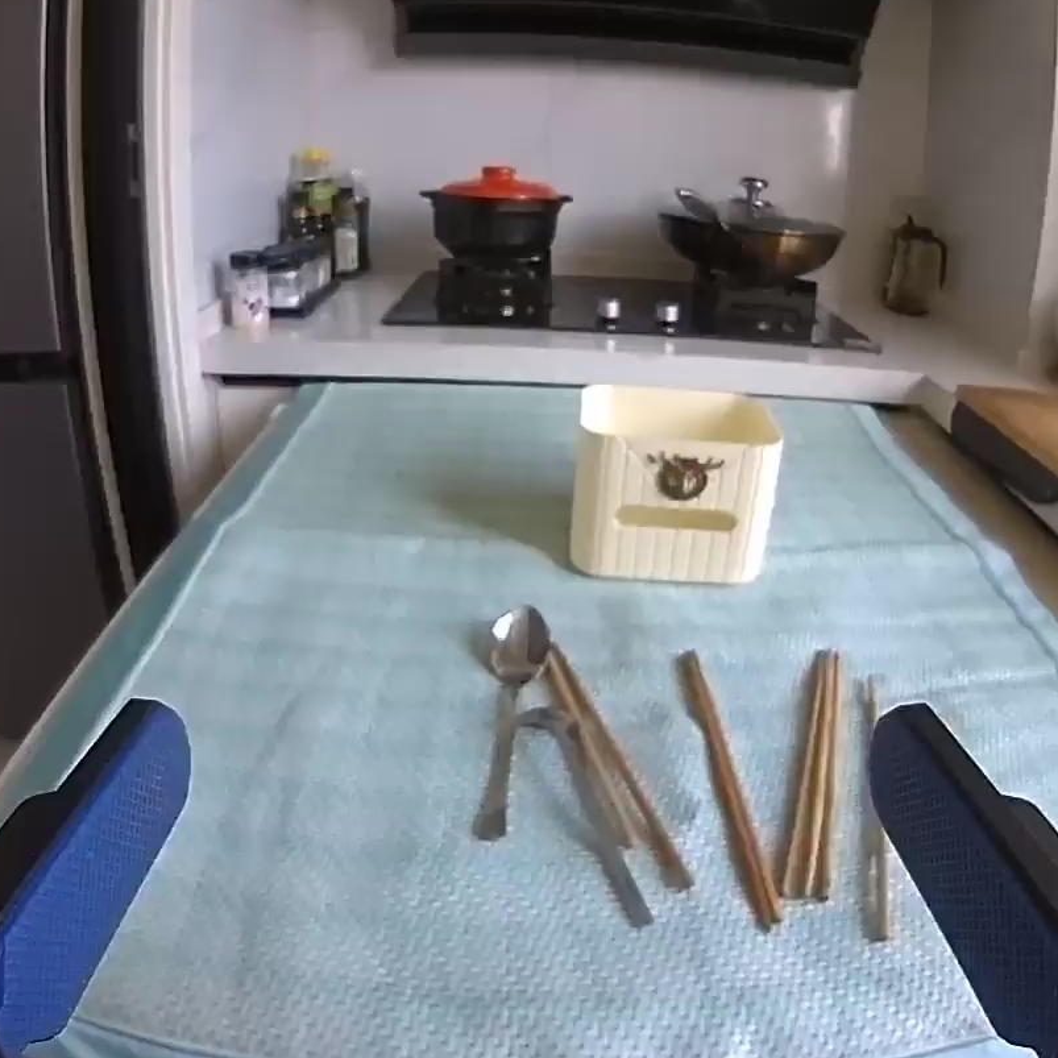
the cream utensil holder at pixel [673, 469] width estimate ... 6.2 inches
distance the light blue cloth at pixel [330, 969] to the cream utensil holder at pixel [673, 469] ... 16.7 inches
